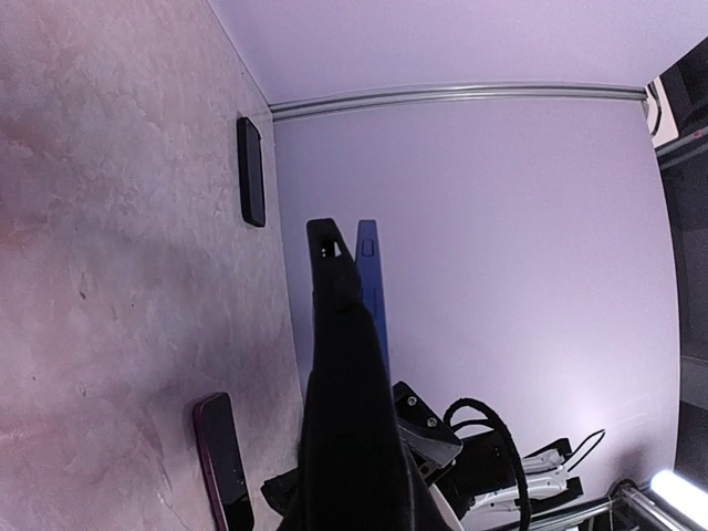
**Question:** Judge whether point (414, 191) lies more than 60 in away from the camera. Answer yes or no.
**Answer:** no

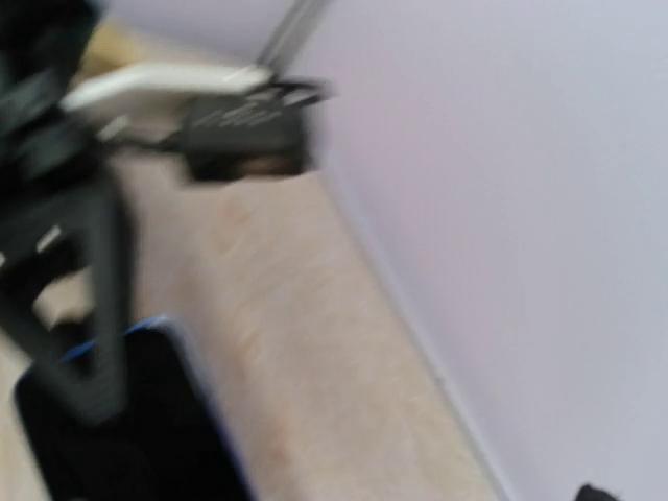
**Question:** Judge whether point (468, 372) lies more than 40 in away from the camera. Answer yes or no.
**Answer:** no

